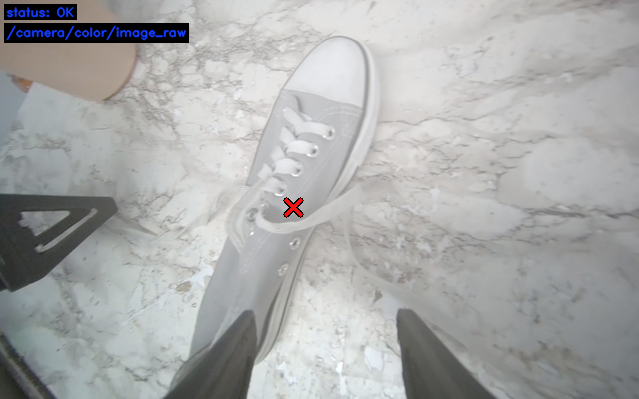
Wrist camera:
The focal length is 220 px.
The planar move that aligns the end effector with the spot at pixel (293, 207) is 1.8 cm to the left and 2.0 cm up.
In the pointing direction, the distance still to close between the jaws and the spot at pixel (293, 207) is 6.2 cm.
